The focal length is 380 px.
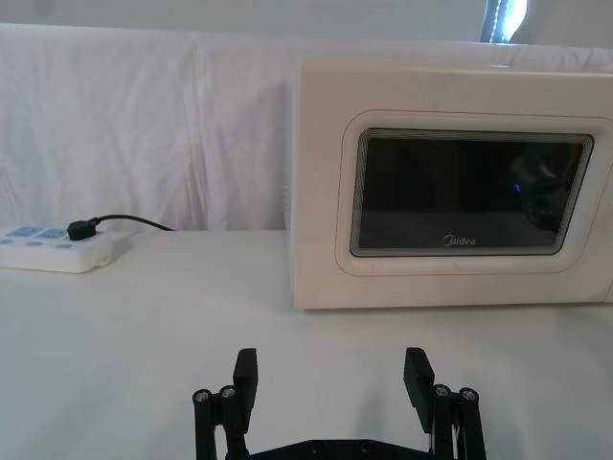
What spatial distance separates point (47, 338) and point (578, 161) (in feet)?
1.741

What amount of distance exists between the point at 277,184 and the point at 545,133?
425 millimetres

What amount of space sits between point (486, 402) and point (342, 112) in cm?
26.0

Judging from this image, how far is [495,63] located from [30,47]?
74.3cm

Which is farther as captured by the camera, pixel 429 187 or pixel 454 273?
pixel 454 273

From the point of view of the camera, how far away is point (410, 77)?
0.311m

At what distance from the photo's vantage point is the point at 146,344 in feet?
1.146

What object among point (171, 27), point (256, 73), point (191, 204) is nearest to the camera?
point (256, 73)

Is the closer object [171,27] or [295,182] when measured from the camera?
[295,182]

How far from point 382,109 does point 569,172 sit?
0.665ft

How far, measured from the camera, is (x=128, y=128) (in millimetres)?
616

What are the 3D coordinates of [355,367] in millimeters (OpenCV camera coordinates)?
(40, 120, 330)

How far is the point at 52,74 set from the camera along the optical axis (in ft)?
1.906

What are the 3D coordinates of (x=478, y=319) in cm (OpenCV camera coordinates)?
(18.0, 9.6, 40.4)

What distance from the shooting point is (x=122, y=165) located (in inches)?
25.04

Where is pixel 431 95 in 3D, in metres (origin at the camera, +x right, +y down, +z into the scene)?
(0.103, -0.114, 0.319)

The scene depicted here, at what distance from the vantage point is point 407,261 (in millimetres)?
387

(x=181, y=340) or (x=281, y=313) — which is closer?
(x=181, y=340)

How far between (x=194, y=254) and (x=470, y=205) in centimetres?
36.5

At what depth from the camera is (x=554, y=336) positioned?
0.379 metres

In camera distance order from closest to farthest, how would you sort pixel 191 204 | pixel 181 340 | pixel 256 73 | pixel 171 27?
pixel 181 340, pixel 256 73, pixel 191 204, pixel 171 27

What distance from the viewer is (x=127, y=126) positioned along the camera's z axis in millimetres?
615

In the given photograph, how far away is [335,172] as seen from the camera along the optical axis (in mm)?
339
